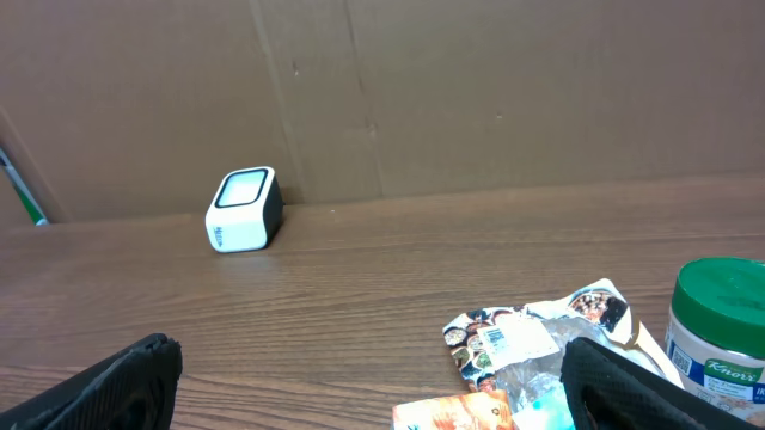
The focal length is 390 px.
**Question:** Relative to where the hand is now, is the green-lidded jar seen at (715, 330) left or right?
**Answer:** Right, no doubt.

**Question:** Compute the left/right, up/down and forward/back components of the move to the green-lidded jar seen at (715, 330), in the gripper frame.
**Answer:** Move the gripper 19.2 cm right, 8.1 cm down and 10.2 cm forward.

